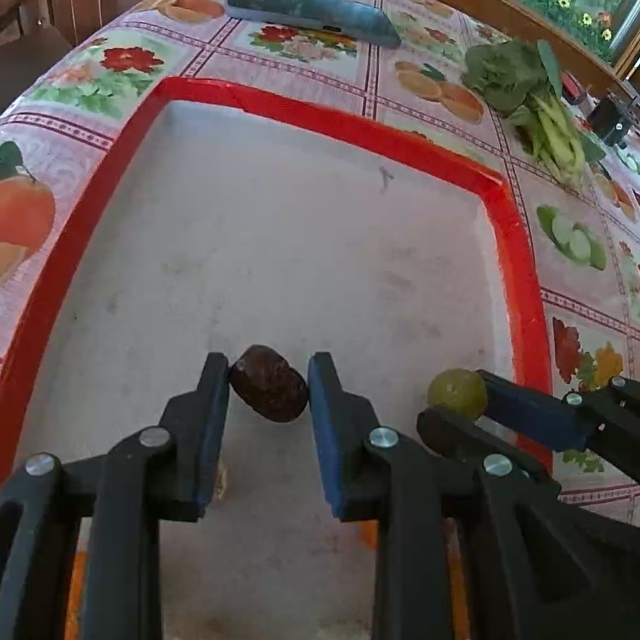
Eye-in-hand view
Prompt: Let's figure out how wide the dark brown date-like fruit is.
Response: about 19 mm

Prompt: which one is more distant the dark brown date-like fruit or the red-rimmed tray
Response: the red-rimmed tray

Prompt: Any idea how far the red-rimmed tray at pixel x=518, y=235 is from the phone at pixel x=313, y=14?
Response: about 253 mm

